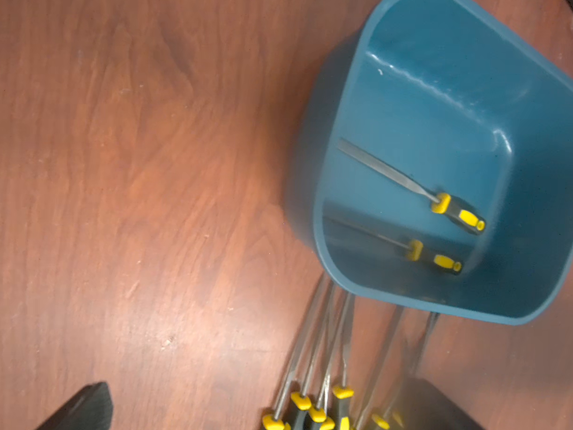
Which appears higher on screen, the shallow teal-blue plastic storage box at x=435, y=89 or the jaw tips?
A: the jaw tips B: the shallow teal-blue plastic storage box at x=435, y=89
B: the shallow teal-blue plastic storage box at x=435, y=89
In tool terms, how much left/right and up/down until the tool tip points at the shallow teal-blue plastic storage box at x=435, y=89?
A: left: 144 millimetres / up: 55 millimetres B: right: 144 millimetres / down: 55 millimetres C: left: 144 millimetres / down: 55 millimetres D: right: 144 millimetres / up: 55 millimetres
D: right: 144 millimetres / up: 55 millimetres
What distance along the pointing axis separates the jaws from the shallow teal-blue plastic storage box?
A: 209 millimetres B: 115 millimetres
A: 209 millimetres
